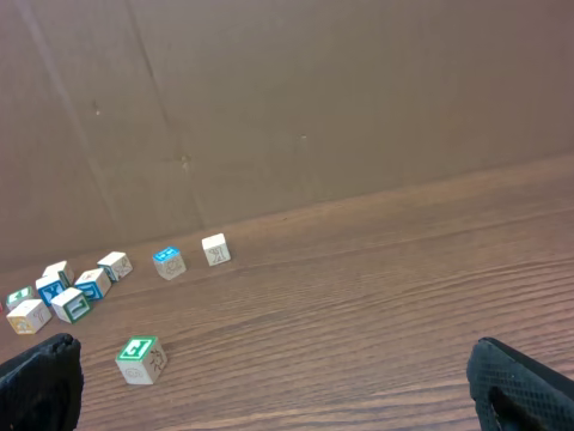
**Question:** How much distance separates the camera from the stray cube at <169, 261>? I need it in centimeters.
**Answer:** 51.0 centimeters

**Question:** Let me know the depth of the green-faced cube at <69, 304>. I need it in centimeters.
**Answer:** 47.4 centimeters

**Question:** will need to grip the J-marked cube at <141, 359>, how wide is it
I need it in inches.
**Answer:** 1.8 inches

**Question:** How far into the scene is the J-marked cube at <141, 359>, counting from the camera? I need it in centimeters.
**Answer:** 34.5 centimeters

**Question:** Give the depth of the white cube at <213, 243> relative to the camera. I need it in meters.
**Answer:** 0.517 meters

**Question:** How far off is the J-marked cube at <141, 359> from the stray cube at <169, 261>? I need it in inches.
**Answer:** 7.1 inches

